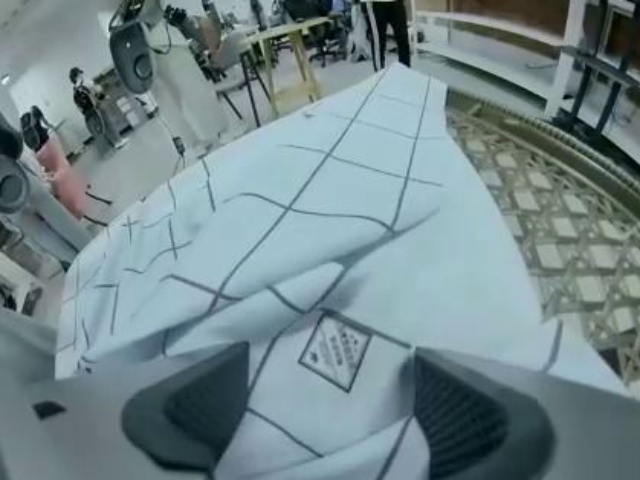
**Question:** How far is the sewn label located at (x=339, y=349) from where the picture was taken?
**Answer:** 12.9cm.

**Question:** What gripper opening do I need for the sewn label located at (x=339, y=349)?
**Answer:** 3.4cm.

